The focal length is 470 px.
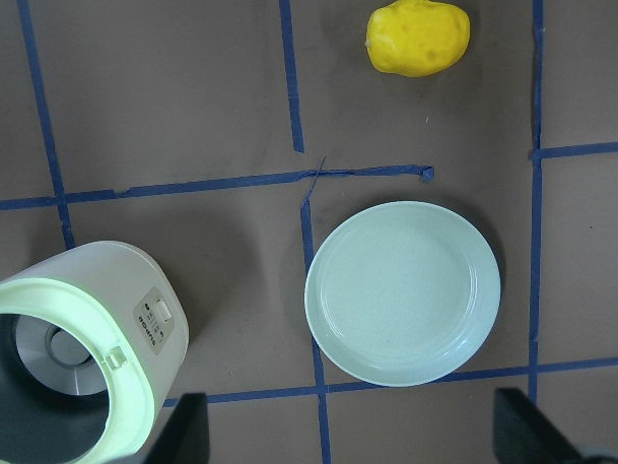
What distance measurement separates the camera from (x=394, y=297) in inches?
19.38

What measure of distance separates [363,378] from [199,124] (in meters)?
0.309

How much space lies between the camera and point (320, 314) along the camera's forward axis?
48.6 centimetres

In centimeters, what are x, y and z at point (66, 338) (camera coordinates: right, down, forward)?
(-22.4, 9.9, 43.7)

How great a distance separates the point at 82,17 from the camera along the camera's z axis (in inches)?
17.21

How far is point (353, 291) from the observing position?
1.603 ft

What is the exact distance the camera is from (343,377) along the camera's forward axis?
1.715ft

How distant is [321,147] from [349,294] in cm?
15.4

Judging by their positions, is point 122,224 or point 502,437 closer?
point 502,437

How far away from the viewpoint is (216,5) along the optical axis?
43.5 centimetres

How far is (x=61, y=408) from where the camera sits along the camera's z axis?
43.8 centimetres

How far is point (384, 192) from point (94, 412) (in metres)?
0.342

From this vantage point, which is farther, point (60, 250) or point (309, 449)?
point (309, 449)

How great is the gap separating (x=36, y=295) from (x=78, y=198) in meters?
0.180

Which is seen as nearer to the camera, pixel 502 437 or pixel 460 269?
pixel 502 437

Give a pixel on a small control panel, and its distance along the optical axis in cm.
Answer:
(153,324), 40.0 cm

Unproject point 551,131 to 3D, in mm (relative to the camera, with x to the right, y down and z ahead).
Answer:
(241, -100, 461)

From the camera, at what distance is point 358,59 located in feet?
1.462
